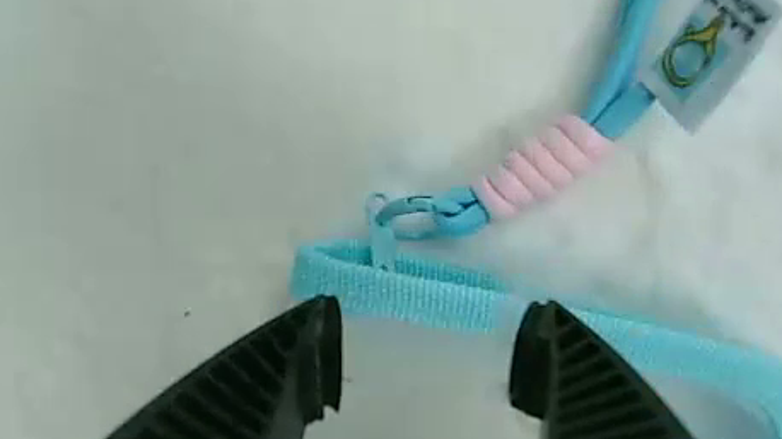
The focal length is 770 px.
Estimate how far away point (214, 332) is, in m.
0.22
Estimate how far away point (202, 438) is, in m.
0.10
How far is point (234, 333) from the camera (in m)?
0.22
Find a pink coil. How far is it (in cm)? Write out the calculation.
Pixel: (536, 171)
Opposite edges: (485, 207), (595, 130)
Span in the image = √((595 - 485)² + (207 - 130)²) = 134 px
Real span ≈ 3.3 cm
Distance = focal length × real span / span in the image = 770 × 3.3 / 134 = 19.0 cm
